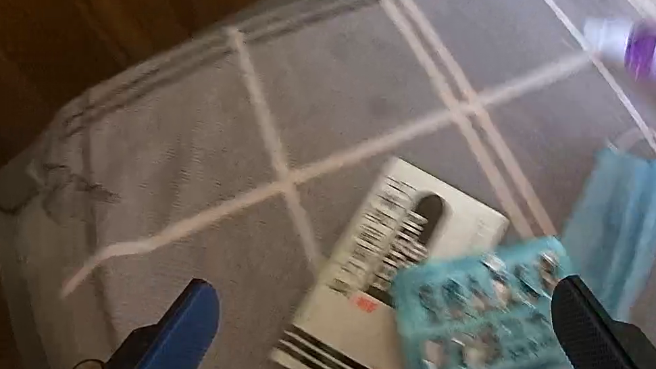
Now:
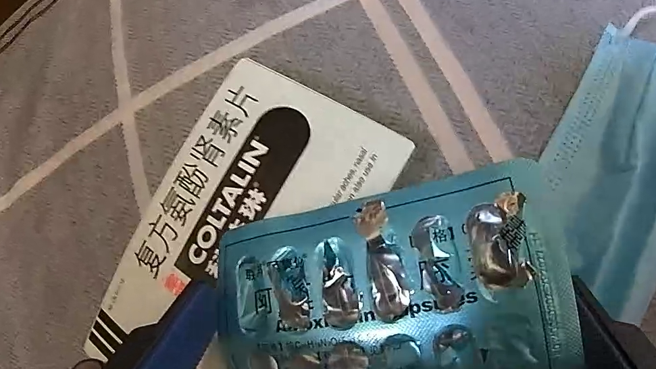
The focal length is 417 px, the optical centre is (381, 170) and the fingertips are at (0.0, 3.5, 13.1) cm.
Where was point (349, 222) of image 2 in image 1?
[480, 263]
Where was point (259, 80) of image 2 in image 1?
[410, 173]
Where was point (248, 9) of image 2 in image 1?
[379, 119]
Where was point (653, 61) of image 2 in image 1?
[634, 169]
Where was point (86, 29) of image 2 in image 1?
[229, 110]
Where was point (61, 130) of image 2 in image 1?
[215, 190]
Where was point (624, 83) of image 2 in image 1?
[617, 183]
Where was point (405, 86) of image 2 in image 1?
[490, 183]
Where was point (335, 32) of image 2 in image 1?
[443, 143]
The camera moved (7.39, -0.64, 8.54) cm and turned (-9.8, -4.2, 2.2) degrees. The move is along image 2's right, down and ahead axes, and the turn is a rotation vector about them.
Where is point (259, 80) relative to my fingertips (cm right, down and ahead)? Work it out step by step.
Match in image 1: (410, 173)
Lens distortion: small
With the camera's turn undone = (410, 173) rotated by (9.8, 4.2, -2.2) degrees = (440, 99)
Parallax in x = 440 − 259 = 181 px
Pixels from centre = 440 − 381 = 59 px
Depth = (focal length × move right − pixels from centre × move ahead) / parallax = (417 × 7.39 − 59 × 8.54) / 181 = (3081.63 − 503.86) / 181 = 2577.77 / 181 = 14.2 cm
Right of the camera ≈ -4.4 cm
Down from the camera ≈ -3.3 cm
From the fingertips = (right, down, depth) − fingertips = (-4.4, -3.3, 14.2) − (0.0, 3.5, 13.1) = (-4.4, -6.8, 1.1) cm
Would closing now pinch that exact spot? no
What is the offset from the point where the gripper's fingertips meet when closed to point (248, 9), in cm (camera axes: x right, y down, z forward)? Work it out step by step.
Match in image 1: (379, 119)
Lens distortion: too large to triangulate
Depth ≈ 16.6 cm
Right of the camera ≈ -5.8 cm
Down from the camera ≈ -7.0 cm
From the fingertips = (right, down, depth) − fingertips = (-5.8, -7.0, 16.6) − (0.0, 3.5, 13.1) = (-5.8, -10.5, 3.5) cm
Would closing now pinch that exact spot? no
